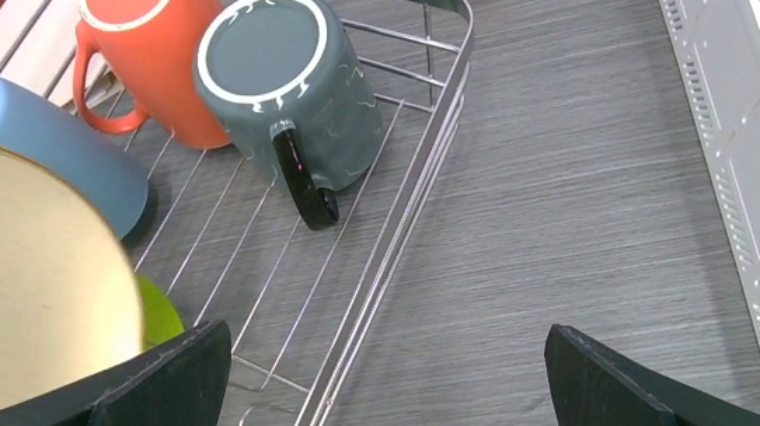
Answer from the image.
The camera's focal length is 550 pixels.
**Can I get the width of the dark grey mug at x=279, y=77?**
8.0 cm

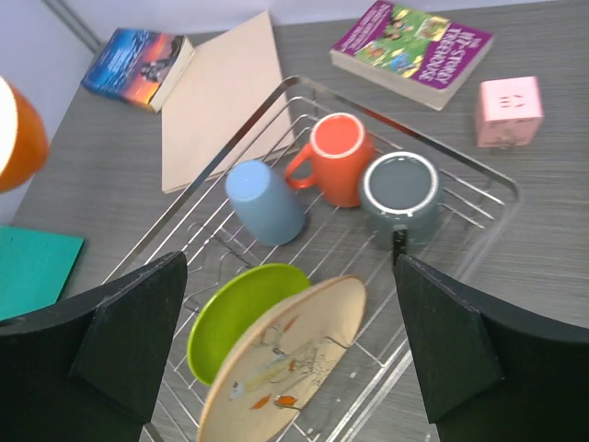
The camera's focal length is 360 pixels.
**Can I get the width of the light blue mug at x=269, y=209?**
6.6 cm

